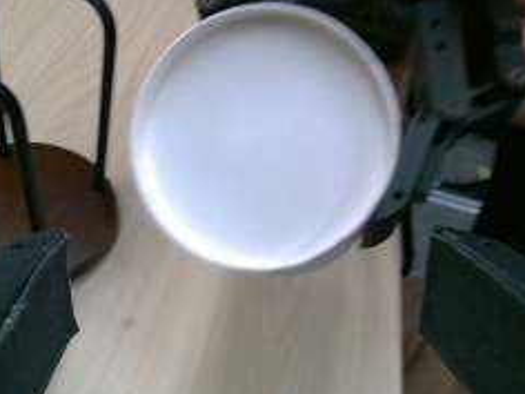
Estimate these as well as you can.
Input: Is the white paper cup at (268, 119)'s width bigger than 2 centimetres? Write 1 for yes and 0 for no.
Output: 1
